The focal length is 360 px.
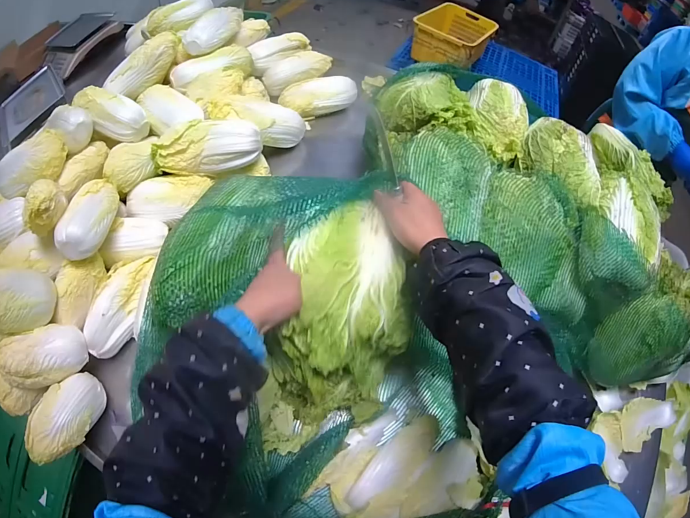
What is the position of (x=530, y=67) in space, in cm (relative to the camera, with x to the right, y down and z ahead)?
(153.5, -163.2, 237.3)

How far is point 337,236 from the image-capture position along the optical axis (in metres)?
0.408

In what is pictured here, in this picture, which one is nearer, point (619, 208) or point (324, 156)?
point (619, 208)

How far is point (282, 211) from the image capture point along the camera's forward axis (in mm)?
433

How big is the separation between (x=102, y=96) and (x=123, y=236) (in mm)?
285

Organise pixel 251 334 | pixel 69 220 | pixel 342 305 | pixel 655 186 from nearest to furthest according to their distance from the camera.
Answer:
pixel 251 334 → pixel 342 305 → pixel 69 220 → pixel 655 186

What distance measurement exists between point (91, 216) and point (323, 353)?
1.354 feet

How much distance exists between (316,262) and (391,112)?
0.310 meters

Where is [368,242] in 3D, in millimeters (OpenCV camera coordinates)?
(27, -19, 407)

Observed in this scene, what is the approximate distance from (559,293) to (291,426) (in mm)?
447

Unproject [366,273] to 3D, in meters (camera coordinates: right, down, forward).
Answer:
(0.023, 0.016, 0.383)

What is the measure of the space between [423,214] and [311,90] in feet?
1.736

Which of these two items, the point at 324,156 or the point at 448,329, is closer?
the point at 448,329

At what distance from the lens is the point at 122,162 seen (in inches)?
21.72

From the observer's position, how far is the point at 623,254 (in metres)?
0.407

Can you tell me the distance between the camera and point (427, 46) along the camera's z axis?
1.929m

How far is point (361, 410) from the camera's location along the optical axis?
18.13 inches

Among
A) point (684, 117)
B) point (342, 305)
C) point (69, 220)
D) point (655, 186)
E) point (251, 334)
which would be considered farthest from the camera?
point (684, 117)

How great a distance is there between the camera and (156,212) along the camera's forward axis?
59.4cm

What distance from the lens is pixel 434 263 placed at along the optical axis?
0.329 meters

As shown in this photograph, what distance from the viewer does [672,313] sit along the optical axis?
38.3cm

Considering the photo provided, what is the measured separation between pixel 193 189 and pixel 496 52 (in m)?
2.864

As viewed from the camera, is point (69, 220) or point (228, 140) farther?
point (228, 140)
